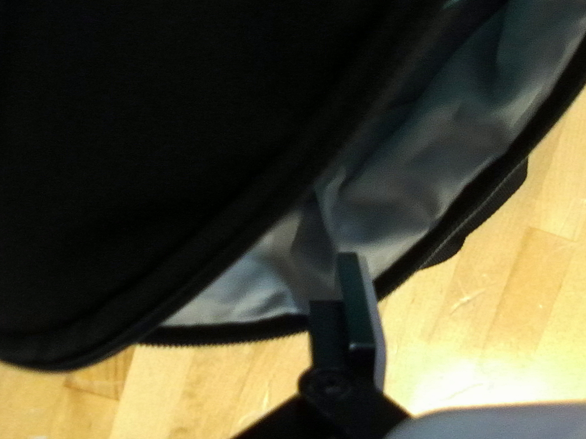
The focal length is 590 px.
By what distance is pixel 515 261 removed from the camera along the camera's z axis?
29.6 cm

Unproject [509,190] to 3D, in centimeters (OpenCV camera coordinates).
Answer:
(10.4, -1.3, 28.7)

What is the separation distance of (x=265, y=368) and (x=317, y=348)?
0.174 m

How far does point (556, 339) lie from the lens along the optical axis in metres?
0.303

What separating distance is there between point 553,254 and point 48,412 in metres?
0.259

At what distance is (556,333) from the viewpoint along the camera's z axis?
0.993 feet

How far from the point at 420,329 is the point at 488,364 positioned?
0.135 ft

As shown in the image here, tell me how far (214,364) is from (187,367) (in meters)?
0.013

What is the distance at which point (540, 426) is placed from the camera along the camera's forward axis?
78mm

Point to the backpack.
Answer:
(32, 148)

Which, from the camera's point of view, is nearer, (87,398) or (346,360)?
(346,360)

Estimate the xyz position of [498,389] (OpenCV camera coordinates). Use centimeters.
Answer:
(10.6, 8.7, 30.3)

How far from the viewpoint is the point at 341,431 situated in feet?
0.315

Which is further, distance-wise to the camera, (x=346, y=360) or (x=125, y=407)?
(x=125, y=407)

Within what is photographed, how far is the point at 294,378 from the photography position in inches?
11.45

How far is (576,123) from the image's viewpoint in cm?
29.1

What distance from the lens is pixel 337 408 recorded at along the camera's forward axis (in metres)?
0.100
